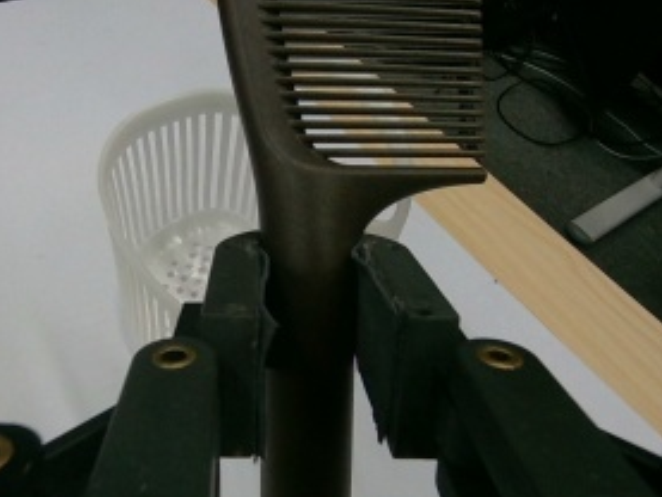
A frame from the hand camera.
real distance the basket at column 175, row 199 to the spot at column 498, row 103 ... 152.8 centimeters.
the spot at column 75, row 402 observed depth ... 23.2 centimeters.
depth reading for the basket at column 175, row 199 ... 27.2 centimeters.
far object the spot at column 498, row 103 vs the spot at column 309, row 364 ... The spot at column 498, row 103.
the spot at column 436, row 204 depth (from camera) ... 39.7 centimeters.
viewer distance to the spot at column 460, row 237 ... 38.4 centimeters.
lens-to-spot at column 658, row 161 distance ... 159.6 centimeters.
